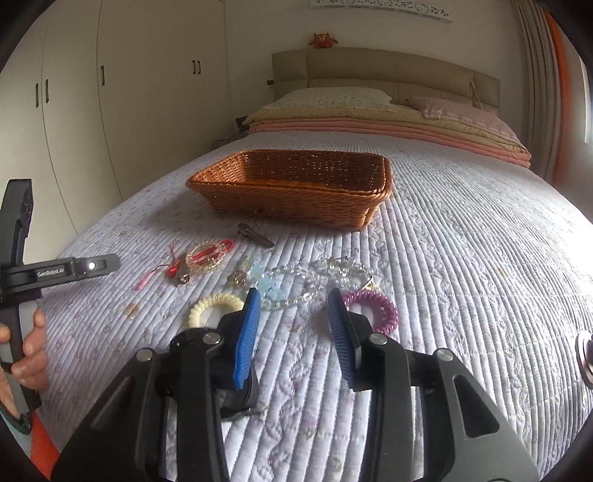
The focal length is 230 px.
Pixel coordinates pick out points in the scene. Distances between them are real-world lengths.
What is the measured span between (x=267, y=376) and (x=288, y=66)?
6.324 feet

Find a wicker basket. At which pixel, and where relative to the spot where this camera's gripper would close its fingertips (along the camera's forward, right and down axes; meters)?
[296,189], offset (0.118, 0.000, -0.093)

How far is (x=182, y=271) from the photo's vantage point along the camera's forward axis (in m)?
0.234

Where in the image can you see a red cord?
(207, 256)

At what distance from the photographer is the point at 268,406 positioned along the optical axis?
0.122 metres

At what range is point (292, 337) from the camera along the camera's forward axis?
0.168 metres

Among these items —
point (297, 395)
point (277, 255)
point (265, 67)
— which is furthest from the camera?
point (265, 67)

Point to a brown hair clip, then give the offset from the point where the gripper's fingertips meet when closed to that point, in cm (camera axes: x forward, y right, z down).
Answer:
(255, 235), offset (14.7, -4.9, -4.3)

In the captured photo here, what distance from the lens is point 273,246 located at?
0.874ft

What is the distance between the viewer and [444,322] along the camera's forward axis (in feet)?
0.525

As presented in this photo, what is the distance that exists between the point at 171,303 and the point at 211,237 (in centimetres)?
11.6

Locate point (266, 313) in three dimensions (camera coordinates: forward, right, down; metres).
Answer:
(0.189, -0.025, 0.063)

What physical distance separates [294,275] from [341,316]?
13.0 centimetres

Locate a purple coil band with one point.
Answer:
[378, 307]

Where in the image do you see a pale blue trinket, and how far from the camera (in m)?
(268, 283), 0.215 m

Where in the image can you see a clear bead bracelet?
[296,285]

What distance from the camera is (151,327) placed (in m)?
0.173

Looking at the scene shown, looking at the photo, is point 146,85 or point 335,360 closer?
point 335,360

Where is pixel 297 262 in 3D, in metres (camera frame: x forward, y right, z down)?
(0.241, 0.002, 0.023)

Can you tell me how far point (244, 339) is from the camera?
7.9cm

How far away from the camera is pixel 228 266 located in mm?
244

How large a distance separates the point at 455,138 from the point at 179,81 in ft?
5.895

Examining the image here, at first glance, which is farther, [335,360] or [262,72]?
[262,72]
